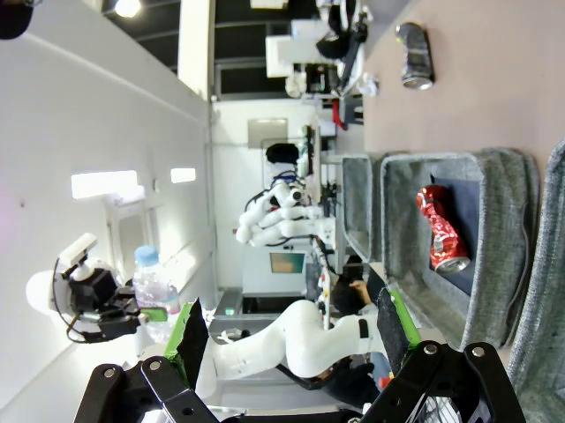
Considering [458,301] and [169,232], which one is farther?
[169,232]

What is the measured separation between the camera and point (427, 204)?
0.423 m

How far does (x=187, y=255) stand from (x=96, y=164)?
7.408 feet

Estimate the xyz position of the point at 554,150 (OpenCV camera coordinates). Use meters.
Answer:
(0.193, -0.049, 0.162)

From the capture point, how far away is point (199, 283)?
4779 millimetres

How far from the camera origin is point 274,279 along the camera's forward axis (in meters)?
5.116

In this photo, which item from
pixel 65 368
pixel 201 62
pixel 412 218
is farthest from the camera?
pixel 201 62

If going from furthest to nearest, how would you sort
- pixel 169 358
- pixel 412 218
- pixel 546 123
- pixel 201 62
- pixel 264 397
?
pixel 201 62 → pixel 264 397 → pixel 412 218 → pixel 546 123 → pixel 169 358

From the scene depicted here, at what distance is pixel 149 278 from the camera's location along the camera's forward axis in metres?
0.407

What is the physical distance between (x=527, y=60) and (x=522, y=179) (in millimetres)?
129

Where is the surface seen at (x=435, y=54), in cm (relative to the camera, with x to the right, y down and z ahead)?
(25.5, -27.2, 43.5)

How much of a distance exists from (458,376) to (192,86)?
5.698m

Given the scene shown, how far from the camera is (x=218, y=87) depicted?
17.787ft

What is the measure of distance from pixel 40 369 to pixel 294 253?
2559 mm

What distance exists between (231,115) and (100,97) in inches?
129.05

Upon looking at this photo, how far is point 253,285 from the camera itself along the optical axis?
5.143 meters

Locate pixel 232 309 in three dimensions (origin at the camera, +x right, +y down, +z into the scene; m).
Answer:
(-0.760, 1.450, 5.043)

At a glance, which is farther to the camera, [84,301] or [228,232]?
[228,232]

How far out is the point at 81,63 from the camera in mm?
1984

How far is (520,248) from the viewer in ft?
0.832

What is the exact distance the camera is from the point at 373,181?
589 mm

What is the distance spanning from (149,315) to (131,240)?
2.763 metres

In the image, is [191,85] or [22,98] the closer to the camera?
[22,98]
